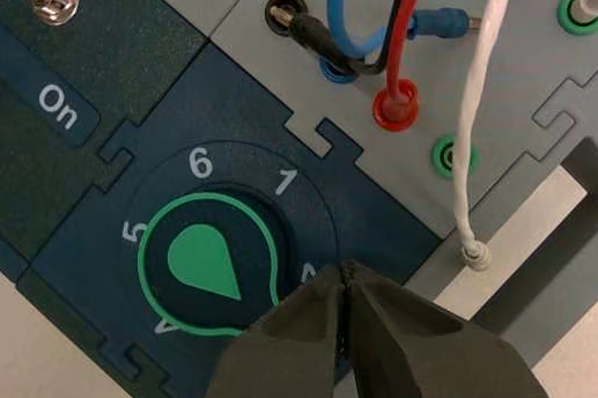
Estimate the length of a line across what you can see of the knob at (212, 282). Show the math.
True span ~ 4.1 cm
Opposite edges: (212, 191), (212, 334)
Span in the image = 334 - 191 = 143 px
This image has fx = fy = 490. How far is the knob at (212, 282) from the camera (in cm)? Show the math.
Depth = focal length * true span / span in the image = 490 * 4.1 / 143 = 14.0 cm
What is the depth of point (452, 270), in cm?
15.3
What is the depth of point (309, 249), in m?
0.157
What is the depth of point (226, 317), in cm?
14.3
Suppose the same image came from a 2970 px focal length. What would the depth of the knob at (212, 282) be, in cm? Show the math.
Depth = focal length * true span / span in the image = 2970 * 4.1 / 143 = 85.2 cm
